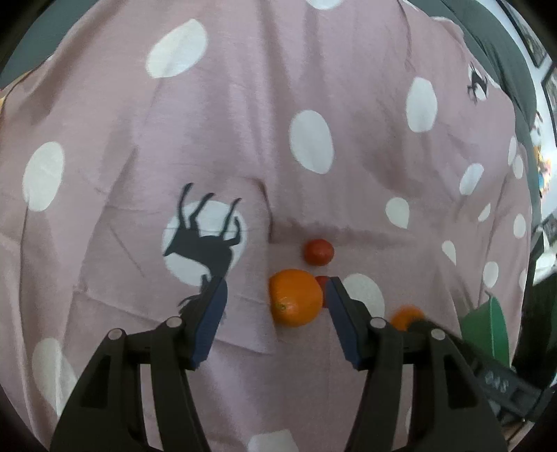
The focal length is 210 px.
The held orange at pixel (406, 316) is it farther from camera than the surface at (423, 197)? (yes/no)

no

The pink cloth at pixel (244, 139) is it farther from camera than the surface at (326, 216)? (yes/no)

no

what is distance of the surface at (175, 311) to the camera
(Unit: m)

0.137m

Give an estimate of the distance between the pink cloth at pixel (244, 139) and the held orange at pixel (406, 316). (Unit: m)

0.205m

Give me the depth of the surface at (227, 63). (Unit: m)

0.145m

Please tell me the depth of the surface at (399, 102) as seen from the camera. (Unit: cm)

19.5cm

